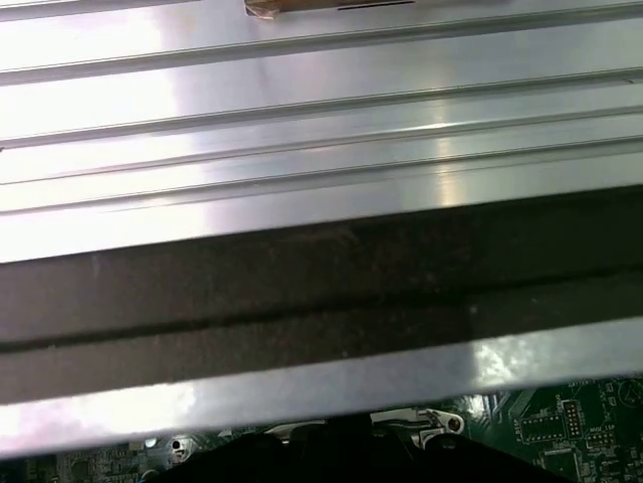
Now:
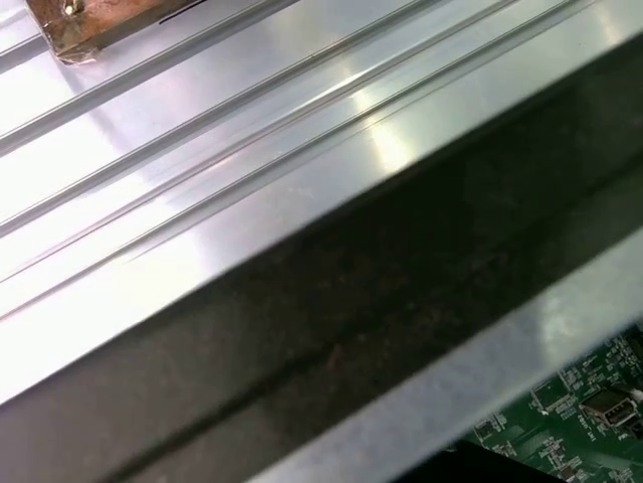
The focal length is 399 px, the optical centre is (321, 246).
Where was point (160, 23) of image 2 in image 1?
[338, 9]
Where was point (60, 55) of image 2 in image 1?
[248, 5]
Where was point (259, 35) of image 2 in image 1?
[418, 51]
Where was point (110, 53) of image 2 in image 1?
[286, 18]
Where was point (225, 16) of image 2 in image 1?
[395, 24]
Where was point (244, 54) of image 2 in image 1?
[398, 62]
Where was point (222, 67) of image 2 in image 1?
[375, 66]
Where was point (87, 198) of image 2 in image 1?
[218, 129]
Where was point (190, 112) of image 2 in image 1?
[333, 92]
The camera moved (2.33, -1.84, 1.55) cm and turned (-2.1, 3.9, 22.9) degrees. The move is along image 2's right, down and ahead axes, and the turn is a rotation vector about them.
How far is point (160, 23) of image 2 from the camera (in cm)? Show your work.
Match in image 1: (338, 9)
Lens distortion: small
Corrected for the turn = (338, 9) rotated by (2.1, -3.9, -22.9) degrees = (212, 5)
Shift in x = 212 − 160 = 52 px
Pixels from centre = 212 − 321 = -109 px
Depth = (focal length × move right − pixels from centre × move ahead) ÷ shift = (399 × 2.33 − (-109) × 1.55) ÷ 52 = (929.67 − (-168.95)) ÷ 52 = 1098.62 ÷ 52 = 21.1 cm
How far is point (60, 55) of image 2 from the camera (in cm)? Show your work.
Match in image 1: (248, 5)
Lens distortion: small
Corrected for the turn = (248, 5) rotated by (2.1, -3.9, -22.9) degrees = (123, 35)
Shift in x = 123 − 60 = 63 px
Pixels from centre = 123 − 321 = -198 px
Depth = (focal length × move right − pixels from centre × move ahead) ÷ shift = (399 × 2.33 − (-198) × 1.55) ÷ 63 = (929.67 − (-306.9)) ÷ 63 = 1236.57 ÷ 63 = 19.6 cm
